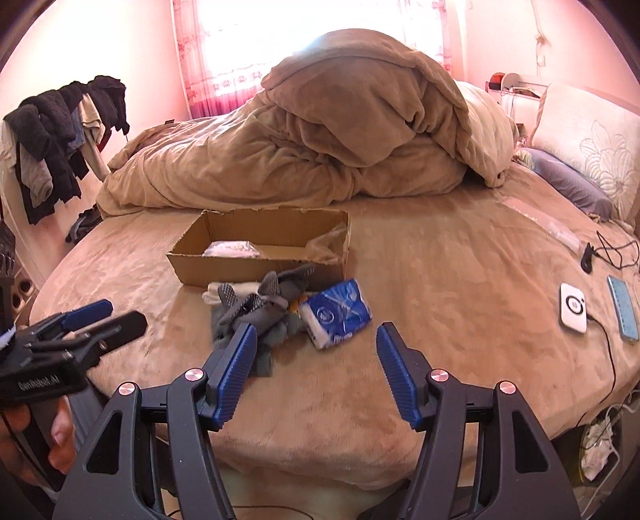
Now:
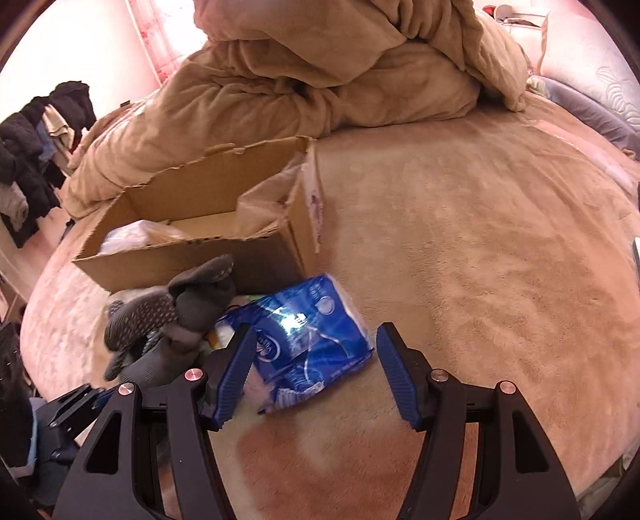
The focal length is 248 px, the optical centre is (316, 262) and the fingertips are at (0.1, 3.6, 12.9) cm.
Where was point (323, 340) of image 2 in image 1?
[351, 313]
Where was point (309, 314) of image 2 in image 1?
[346, 300]
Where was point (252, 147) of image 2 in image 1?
[312, 210]
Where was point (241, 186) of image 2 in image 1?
[300, 232]
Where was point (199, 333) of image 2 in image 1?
[288, 304]
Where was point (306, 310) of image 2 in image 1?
[345, 298]
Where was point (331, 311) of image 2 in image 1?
[355, 299]
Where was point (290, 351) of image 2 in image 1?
[339, 318]
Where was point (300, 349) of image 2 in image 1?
[343, 317]
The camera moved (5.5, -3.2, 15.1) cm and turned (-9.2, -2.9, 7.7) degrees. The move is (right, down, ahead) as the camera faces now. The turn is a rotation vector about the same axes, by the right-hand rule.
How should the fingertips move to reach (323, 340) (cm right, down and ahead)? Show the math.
Match in image 1: (351, 313)
Lens distortion: small
Without the rotation = (351, 313) rotated by (9.2, 2.9, -7.7) degrees = (367, 267)
Disparity in y = 267 - 340 = -73 px
Pixels from centre = 267 - 262 = 5 px
Depth = (focal length * move down - pixels from centre * move ahead) / disparity = (248 * (-3.2) - 5 * 15.1) / (-73) = (-793.6 - 75.5) / (-73) = -869.1 / (-73) = 11.9 cm
Right of the camera ≈ 0.4 cm
Down from the camera ≈ 3.9 cm
Offset = (right, down, depth) - fingertips = (0.4, 3.9, 11.9) - (0.1, 3.6, 12.9) = (0.3, 0.3, -1.0) cm
Between the fingers? yes
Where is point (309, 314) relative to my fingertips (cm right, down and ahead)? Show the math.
Match in image 1: (346, 300)
Lens distortion: small
Without the rotation = (346, 300) rotated by (9.2, 2.9, -7.7) degrees = (361, 255)
Disparity in y = 255 - 314 = -59 px
Pixels from centre = 255 - 262 = -7 px
Depth = (focal length * move down - pixels from centre * move ahead) / disparity = (248 * (-3.2) - (-7) * 15.1) / (-59) = (-793.6 - (-105.7)) / (-59) = -687.9 / (-59) = 11.7 cm
Right of the camera = (x - centre x) * depth / focal length = (309 - 316) * 11.7 / 248 = -0.3 cm
Down from the camera = (y - centre y) * depth / focal length = (314 - 262) * 11.7 / 248 = 2.5 cm
Offset = (right, down, depth) - fingertips = (-0.3, 2.5, 11.7) - (0.1, 3.6, 12.9) = (-0.4, -1.1, -1.2) cm
Between the fingers? maybe
